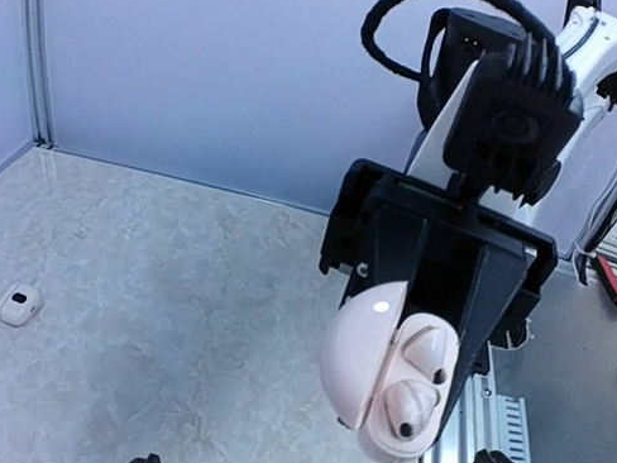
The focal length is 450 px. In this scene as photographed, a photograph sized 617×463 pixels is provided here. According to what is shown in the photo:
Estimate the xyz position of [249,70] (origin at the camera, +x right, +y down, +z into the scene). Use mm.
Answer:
(-89, -245, 646)

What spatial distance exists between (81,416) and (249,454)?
0.165 m

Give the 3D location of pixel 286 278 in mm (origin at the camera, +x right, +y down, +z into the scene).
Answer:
(-28, 59, 558)

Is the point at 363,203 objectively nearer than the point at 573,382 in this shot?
Yes

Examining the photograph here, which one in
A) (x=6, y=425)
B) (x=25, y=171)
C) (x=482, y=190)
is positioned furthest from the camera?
(x=25, y=171)

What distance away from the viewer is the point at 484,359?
49.2cm

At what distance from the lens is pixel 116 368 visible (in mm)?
410

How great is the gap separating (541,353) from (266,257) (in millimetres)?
390

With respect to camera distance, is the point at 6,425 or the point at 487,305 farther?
the point at 6,425

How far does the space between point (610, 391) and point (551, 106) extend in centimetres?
56.3

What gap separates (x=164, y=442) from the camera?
361 millimetres

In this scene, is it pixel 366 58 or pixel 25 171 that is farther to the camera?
pixel 25 171

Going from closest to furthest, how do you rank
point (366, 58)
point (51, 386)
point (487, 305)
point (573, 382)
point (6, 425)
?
point (487, 305) → point (6, 425) → point (51, 386) → point (573, 382) → point (366, 58)

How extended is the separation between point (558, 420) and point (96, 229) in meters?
0.642

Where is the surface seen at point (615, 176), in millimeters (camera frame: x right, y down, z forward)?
(497, -97, 606)

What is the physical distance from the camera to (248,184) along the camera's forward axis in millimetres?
765

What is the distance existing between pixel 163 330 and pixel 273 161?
36.3 cm

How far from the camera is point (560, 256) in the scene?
71.1cm

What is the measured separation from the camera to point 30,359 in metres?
0.393

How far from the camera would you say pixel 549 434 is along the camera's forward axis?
42.4 centimetres

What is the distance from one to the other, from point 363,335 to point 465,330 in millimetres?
46

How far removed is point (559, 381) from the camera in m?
0.487

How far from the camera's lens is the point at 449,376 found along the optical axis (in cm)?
12.4
